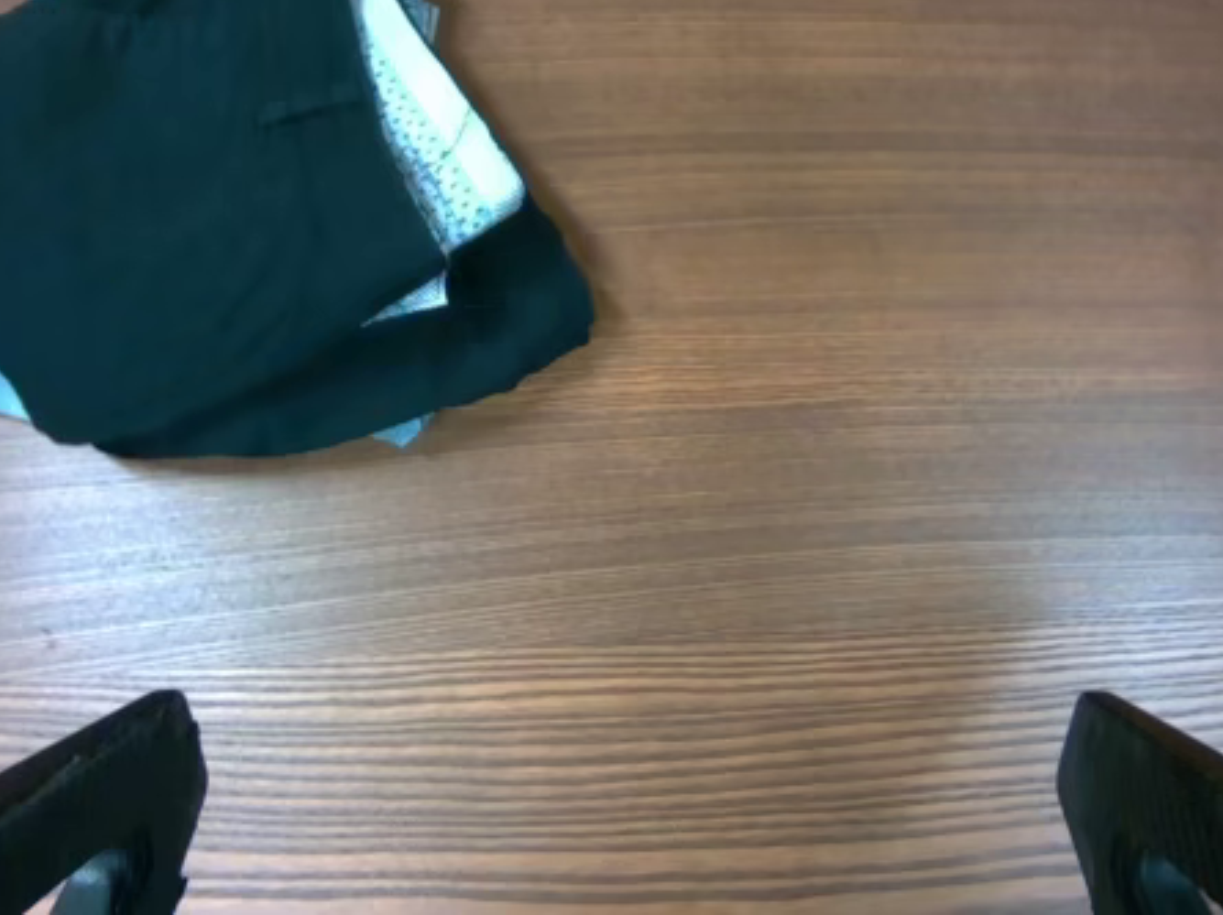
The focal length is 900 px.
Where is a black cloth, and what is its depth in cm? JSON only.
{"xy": [127, 185], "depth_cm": 36.1}
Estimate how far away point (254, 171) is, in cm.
36.9
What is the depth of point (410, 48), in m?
0.41
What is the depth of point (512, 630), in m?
0.43
